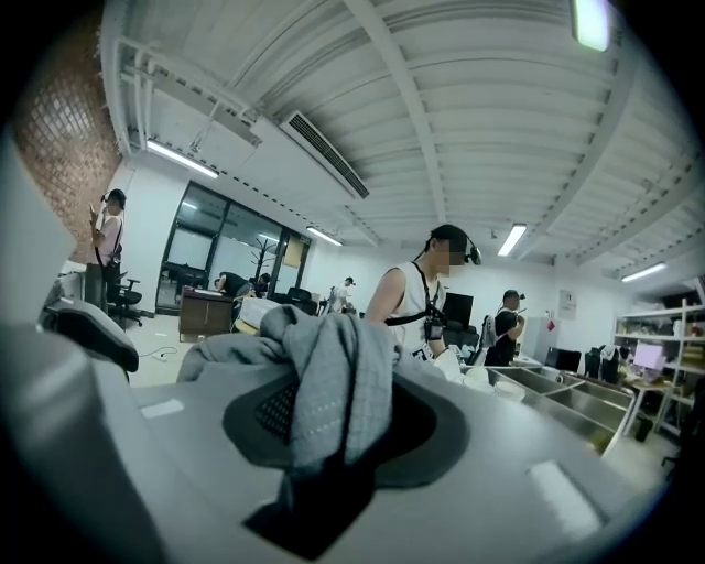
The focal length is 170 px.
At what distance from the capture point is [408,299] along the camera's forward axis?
2.202 feet

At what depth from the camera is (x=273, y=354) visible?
0.086 metres
